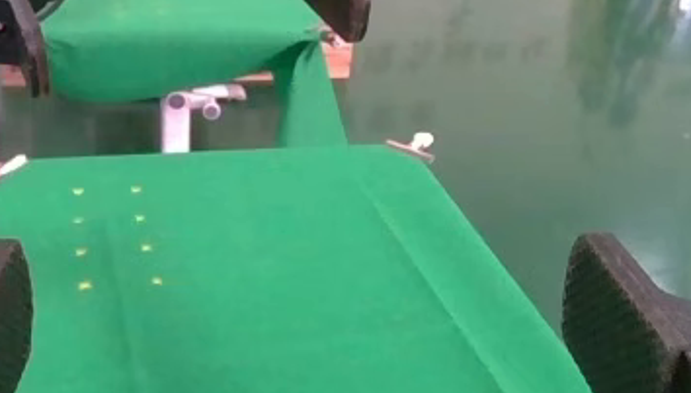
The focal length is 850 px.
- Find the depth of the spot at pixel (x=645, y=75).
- 2775 millimetres
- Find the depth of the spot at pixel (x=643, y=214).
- 2117 millimetres
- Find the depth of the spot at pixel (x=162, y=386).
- 729 millimetres
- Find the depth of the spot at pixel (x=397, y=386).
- 762 millimetres
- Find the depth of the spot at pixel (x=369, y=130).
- 2383 millimetres
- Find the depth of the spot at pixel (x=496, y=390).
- 766 millimetres
